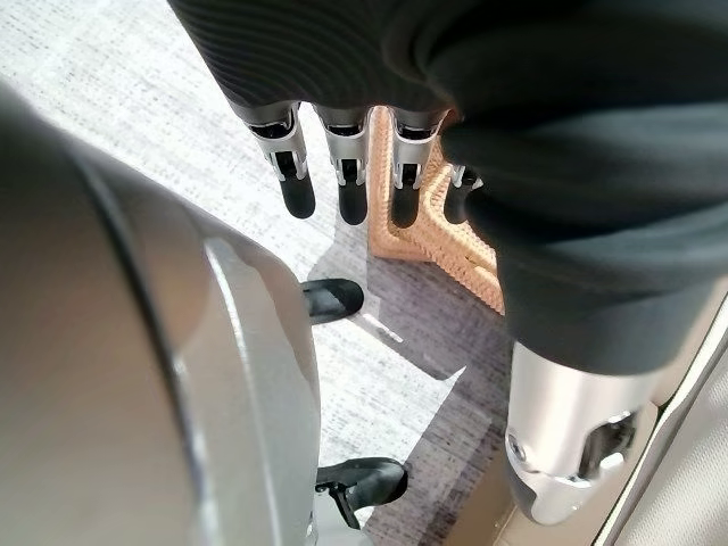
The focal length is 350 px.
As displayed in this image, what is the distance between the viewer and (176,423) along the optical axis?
0.074 meters

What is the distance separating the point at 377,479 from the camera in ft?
1.745

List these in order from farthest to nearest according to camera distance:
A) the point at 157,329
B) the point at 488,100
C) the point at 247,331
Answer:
1. the point at 247,331
2. the point at 157,329
3. the point at 488,100

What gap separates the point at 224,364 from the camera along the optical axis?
0.294 feet

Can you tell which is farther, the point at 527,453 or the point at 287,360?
the point at 287,360

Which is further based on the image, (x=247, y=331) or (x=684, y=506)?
(x=684, y=506)

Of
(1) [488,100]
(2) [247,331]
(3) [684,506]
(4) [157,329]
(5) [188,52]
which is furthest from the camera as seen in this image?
(5) [188,52]

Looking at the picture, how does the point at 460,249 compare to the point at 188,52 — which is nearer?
the point at 460,249

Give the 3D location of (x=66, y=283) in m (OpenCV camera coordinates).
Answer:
(-0.055, -0.002, 0.064)

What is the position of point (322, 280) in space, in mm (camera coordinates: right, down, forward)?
(-78, -20, 553)

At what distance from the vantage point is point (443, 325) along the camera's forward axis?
0.593 meters

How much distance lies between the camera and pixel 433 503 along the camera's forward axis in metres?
0.573

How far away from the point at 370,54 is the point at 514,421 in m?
0.080

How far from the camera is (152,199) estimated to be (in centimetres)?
8.6

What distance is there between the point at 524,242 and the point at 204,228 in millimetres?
85

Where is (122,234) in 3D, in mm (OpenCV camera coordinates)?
(-52, -12, 74)

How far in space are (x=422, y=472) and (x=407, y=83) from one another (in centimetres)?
60.6

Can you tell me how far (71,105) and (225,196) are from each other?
0.255 m

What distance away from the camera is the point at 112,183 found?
0.254 feet

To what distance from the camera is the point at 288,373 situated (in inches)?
4.56

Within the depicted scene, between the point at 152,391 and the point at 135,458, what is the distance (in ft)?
0.041

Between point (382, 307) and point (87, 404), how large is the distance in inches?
20.51

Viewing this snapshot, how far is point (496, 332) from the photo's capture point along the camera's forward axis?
0.608 m
